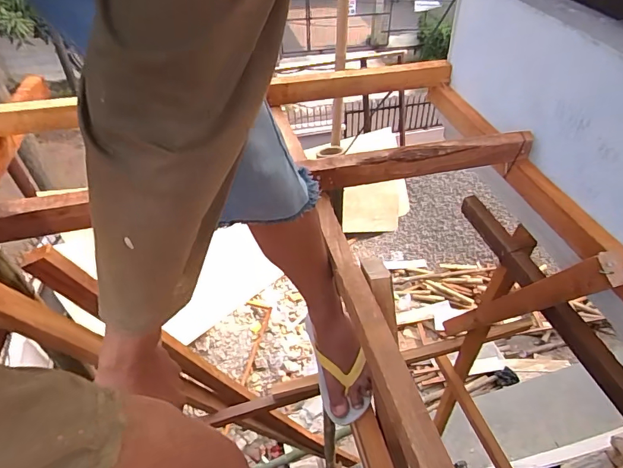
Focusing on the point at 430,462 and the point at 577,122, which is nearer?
the point at 430,462

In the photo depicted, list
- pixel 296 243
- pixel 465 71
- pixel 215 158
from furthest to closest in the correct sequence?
pixel 465 71
pixel 296 243
pixel 215 158

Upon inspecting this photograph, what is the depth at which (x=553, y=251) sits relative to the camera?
2.951 feet

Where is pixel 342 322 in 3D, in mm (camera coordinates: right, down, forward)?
(59, 164, 773)

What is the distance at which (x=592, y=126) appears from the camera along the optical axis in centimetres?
69.7

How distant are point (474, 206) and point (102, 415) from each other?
3.818 ft

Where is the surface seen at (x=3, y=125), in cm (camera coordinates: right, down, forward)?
(-69.0, -24.5, 104.7)

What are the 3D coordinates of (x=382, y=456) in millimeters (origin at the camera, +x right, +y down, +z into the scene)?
(119, 370, 683)

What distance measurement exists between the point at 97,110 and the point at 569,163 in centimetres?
80.2

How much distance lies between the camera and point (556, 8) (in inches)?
32.51

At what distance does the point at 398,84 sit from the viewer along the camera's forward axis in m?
1.172

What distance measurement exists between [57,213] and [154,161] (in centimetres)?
54.4

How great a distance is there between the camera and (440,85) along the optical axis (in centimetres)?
117.2

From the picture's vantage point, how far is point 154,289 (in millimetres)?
368

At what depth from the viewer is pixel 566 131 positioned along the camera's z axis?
2.482 ft

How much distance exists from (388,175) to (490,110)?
1.112 feet

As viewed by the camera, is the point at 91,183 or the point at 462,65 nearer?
the point at 91,183

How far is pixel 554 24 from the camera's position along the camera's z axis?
75.9 centimetres

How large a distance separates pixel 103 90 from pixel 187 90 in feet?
0.174

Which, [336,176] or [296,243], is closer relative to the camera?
[296,243]

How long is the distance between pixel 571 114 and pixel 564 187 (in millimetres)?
147

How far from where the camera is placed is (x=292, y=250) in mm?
667

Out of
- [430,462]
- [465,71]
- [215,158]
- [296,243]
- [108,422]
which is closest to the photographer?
[108,422]
